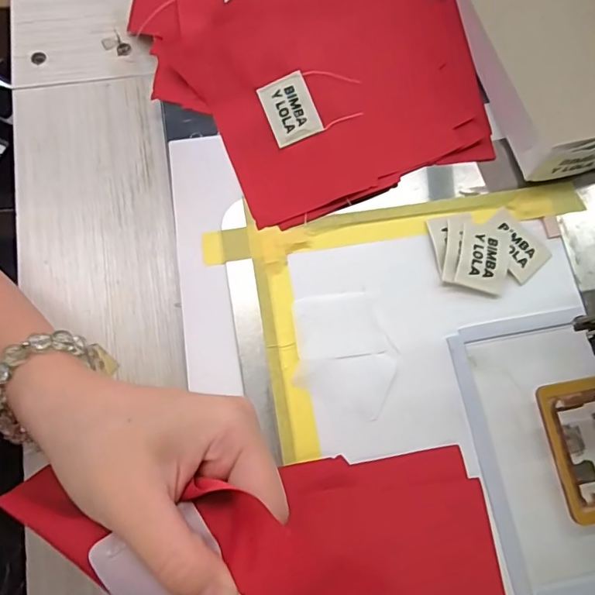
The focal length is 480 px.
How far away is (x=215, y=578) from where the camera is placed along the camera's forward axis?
0.16 meters

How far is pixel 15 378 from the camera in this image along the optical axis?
0.695ft

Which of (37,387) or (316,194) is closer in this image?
(37,387)

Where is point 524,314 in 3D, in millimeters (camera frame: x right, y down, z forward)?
(156, 11, 333)

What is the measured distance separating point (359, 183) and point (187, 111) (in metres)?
0.14

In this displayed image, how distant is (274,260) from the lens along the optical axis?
0.33 metres

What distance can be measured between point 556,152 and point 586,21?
0.17m

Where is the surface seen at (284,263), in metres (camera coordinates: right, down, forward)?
(-0.009, -0.023, 0.334)

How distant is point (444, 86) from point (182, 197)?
8.73 inches

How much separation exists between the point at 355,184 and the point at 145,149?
166mm

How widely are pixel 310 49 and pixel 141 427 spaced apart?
0.30 metres

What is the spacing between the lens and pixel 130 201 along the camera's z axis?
362 mm

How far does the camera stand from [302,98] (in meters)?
0.35

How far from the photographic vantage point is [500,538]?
294mm

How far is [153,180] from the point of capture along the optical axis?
14.48 inches

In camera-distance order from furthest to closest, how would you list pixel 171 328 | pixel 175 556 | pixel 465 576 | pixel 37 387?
pixel 171 328
pixel 465 576
pixel 37 387
pixel 175 556

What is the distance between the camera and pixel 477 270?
1.091ft

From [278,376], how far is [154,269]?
121 mm

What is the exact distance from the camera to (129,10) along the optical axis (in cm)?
40.2

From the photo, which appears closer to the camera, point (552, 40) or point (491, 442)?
point (491, 442)

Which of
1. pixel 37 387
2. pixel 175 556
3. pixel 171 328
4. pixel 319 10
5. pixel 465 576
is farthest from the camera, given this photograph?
pixel 319 10

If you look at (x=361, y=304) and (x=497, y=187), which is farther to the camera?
(x=497, y=187)

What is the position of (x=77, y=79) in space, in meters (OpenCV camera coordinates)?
(-0.177, -0.176, 0.390)
